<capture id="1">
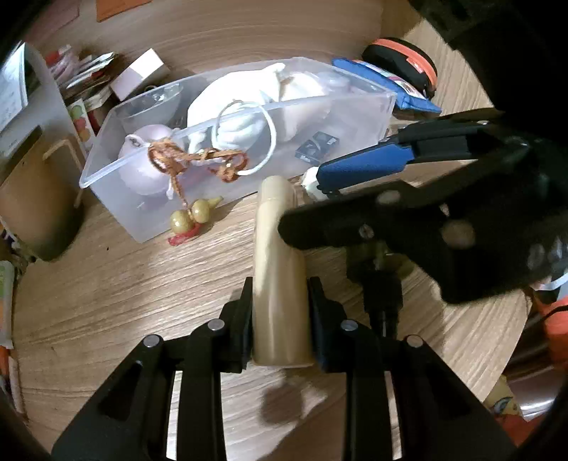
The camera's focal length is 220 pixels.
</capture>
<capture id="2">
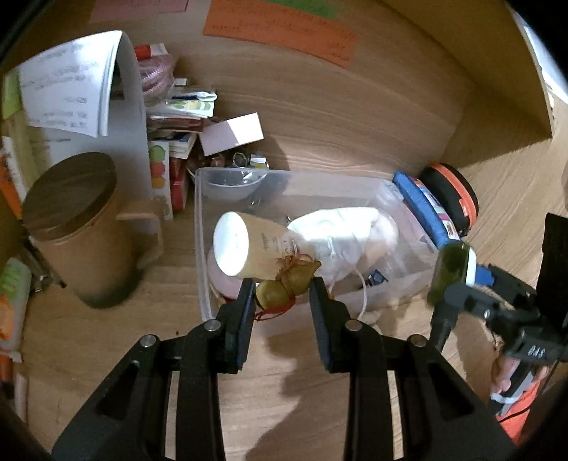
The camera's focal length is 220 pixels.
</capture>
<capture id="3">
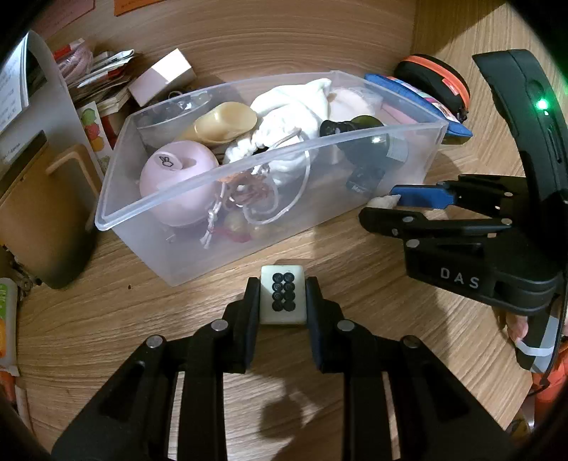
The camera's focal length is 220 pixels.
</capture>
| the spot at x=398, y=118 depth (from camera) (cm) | 18.2 |
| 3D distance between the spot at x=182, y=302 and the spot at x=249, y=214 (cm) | 7.2 |
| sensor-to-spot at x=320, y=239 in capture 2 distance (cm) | 19.8 |
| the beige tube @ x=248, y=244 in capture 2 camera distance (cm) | 11.6 |
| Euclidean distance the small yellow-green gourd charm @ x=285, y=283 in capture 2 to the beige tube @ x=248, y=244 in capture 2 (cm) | 2.9 |
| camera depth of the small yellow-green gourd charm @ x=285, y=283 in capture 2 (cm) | 11.0 |
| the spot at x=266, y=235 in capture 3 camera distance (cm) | 13.6 |
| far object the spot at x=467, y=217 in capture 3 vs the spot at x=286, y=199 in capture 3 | spot at x=467, y=217 in capture 3 |
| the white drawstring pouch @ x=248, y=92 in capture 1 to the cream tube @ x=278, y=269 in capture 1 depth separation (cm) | 5.6 |
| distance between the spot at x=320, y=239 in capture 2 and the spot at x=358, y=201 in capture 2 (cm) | 15.4 |
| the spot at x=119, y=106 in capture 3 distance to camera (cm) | 14.3 |
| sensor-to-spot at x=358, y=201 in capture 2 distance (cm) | 31.9 |
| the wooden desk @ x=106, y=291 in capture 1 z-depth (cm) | 11.9 |
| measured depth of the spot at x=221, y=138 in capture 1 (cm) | 11.9 |
